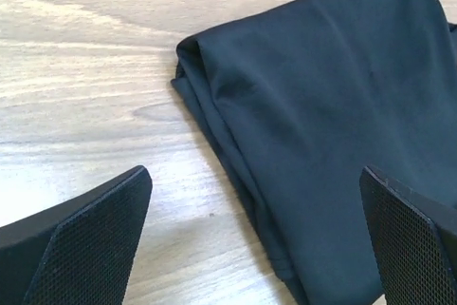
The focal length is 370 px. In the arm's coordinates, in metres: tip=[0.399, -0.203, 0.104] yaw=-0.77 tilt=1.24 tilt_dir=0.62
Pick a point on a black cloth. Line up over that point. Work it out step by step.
Black cloth: at (314, 89)
Where the gripper would land: (189, 200)
Gap right in the picture ≈ 0.080 m
Gap up in the picture ≈ 0.082 m
Picture right, in the arm's axes = (cos(yaw), sin(yaw)) = (cos(-0.77), sin(-0.77)) = (0.718, -0.696)
Picture up, in the arm's axes = (-sin(yaw), cos(yaw)) = (0.696, 0.718)
Move = gap right × picture right + gap up × picture up = 0.080 × (0.718, -0.696) + 0.082 × (0.696, 0.718) = (0.115, 0.003) m
Target = tip + move = (0.399, -0.203) + (0.115, 0.003) = (0.514, -0.200) m
Distance to move = √(0.115² + 0.003²) = 0.115 m
Lined up before the move (within 0.02 m)? 0.115 ≥ 0.02, so no
